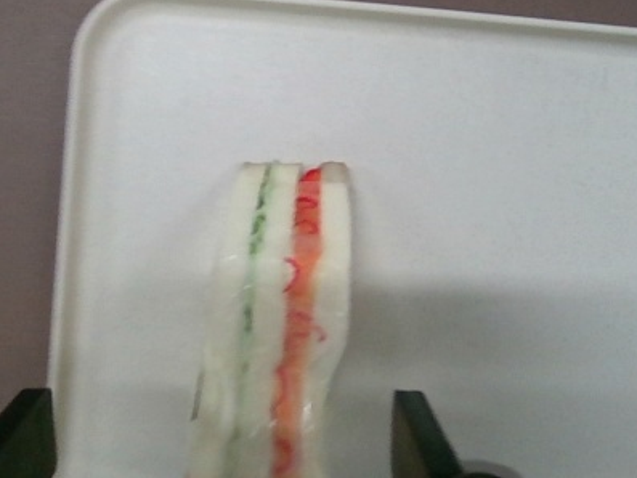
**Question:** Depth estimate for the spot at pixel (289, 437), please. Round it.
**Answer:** I'd estimate 8 inches.

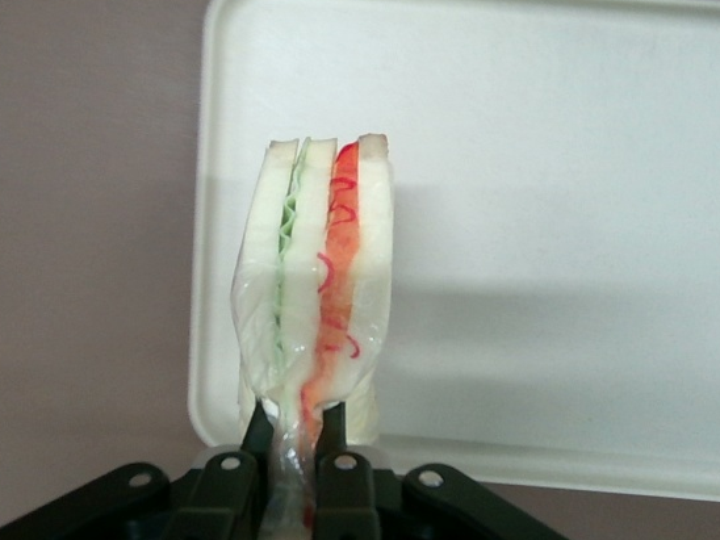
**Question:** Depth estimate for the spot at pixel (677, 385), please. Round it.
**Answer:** I'd estimate 12 inches.

